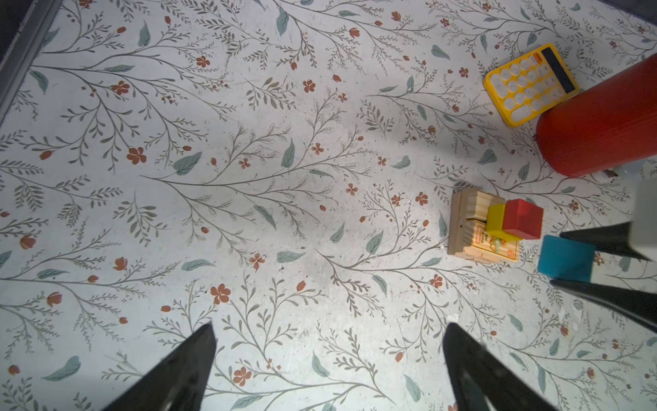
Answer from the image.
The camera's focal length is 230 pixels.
**Question:** tcp to the red cube at <523, 216> along the approach axis, how far
I need it in millimetres. Format: JSON
**Answer:** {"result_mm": 135}

**Question:** How far laterally do the gripper fingers have to travel to be aligned with the teal block at <565, 258>, in millimetres? Format: JSON Positive means right.
**Answer:** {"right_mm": 184}

**Question:** I'm aiming for the red cube at <523, 216>: left or right from here? Format: JSON
**Answer:** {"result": "right"}

